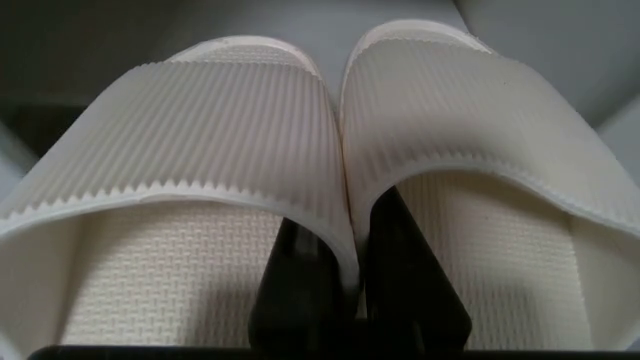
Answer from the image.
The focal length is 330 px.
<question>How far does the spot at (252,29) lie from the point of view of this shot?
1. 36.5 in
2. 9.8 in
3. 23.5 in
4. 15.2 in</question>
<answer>2.</answer>
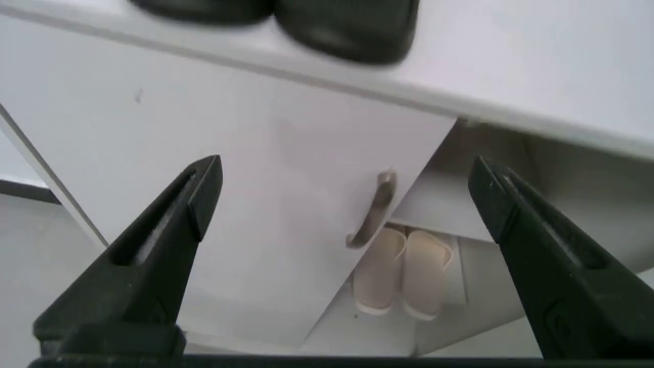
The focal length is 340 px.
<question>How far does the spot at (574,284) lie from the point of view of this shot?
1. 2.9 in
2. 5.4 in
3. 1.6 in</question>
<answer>1.</answer>
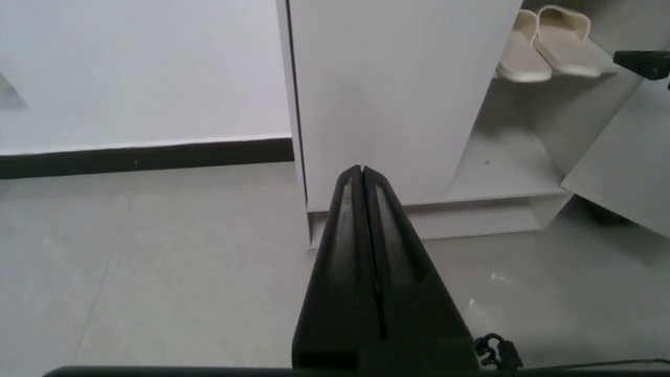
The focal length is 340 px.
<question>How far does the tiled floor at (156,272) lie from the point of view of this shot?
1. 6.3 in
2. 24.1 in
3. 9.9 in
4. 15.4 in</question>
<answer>2.</answer>
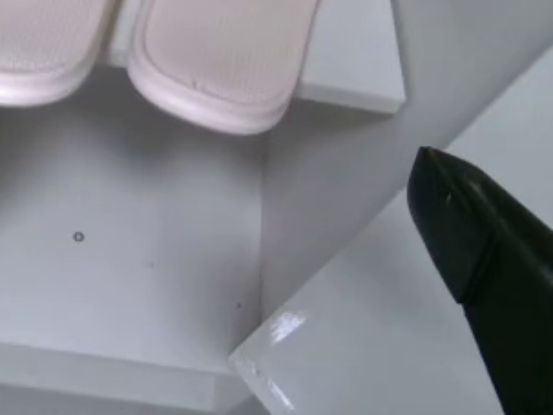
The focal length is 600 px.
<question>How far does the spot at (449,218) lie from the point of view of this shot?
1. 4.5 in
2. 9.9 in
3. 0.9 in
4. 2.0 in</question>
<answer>1.</answer>
